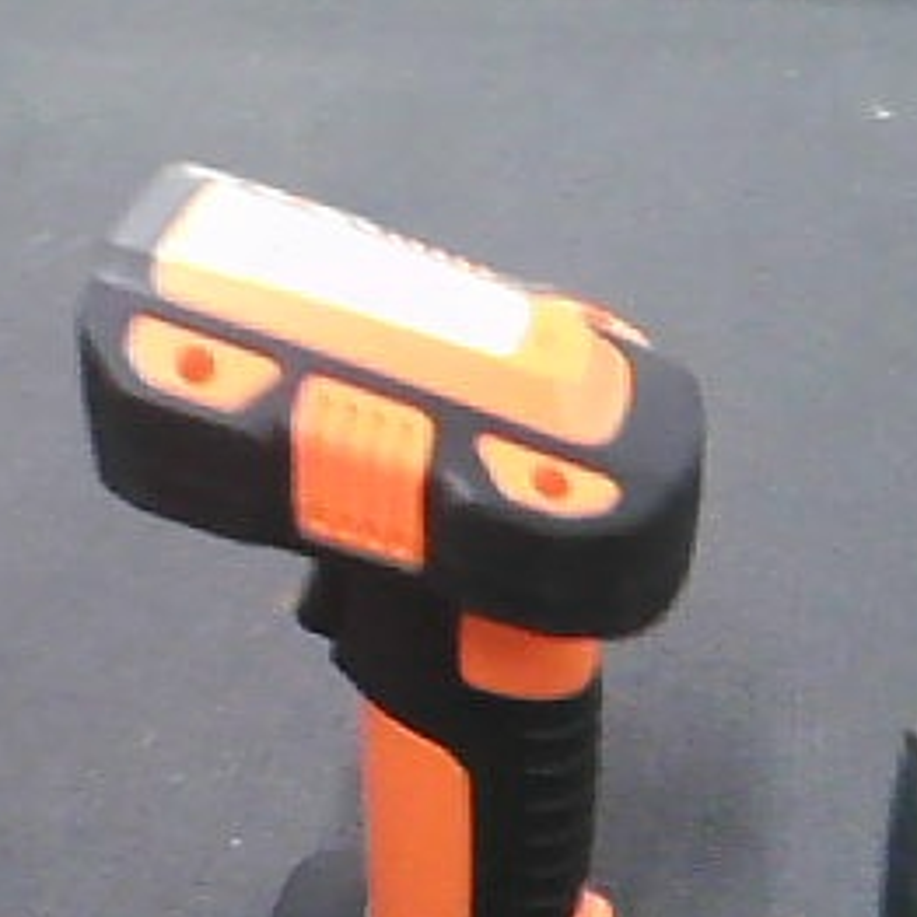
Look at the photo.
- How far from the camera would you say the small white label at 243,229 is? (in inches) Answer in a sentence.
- The camera is separated from the small white label at 243,229 by 11.3 inches.
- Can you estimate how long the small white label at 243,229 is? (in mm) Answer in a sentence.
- The actual length of the small white label at 243,229 is close to 59 millimetres.
